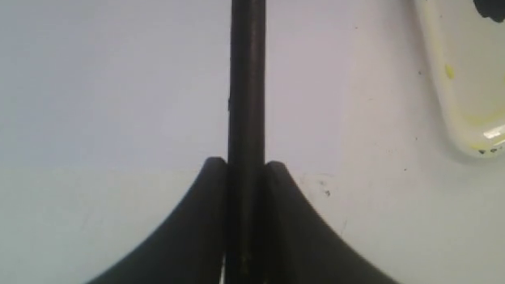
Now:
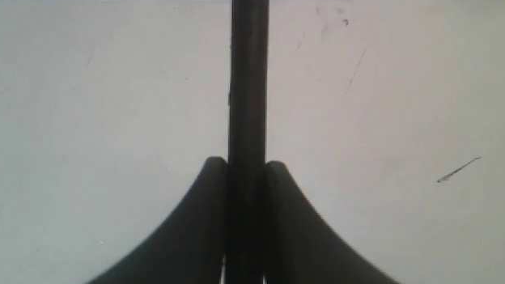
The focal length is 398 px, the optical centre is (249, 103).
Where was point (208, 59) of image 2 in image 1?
hidden
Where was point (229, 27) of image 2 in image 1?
hidden
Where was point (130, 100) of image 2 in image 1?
hidden
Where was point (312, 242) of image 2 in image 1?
on the gripper
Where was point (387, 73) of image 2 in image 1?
[367, 242]
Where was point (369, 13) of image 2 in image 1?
[348, 186]
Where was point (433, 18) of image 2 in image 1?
[407, 193]
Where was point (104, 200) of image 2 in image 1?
out of view
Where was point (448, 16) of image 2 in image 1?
[420, 192]
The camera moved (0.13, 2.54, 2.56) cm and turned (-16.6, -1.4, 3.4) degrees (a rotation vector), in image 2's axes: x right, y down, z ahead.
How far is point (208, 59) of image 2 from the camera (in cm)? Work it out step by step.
In image 1: hidden, so can't triangulate
Estimated depth ≈ 21.3 cm
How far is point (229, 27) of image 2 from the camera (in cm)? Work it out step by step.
In image 1: hidden, so can't triangulate
Estimated depth ≈ 21.0 cm
